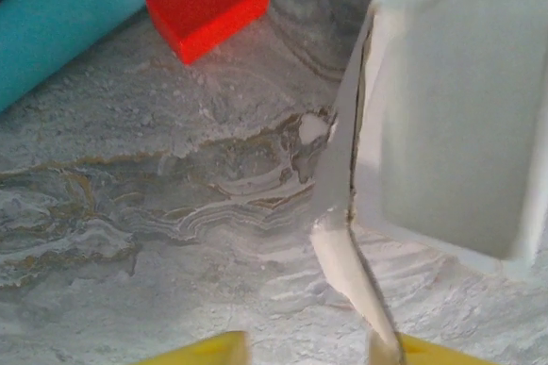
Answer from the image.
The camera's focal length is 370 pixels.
Input: Using the creased white paper box near column 473, row 69 as the anchor, say whether the red block near column 195, row 17 is right or left of it in the image.
[a] left [b] right
Output: a
Input: Is the creased white paper box near column 473, row 69 to the right of the teal tube near column 46, row 23 or to the left of it, in the image?
[a] right [b] left
Output: a
Input: Select farther or closer: relative to the camera, which way must the teal tube near column 46, row 23 move to reach the creased white paper box near column 473, row 69?
[a] farther [b] closer
Output: a
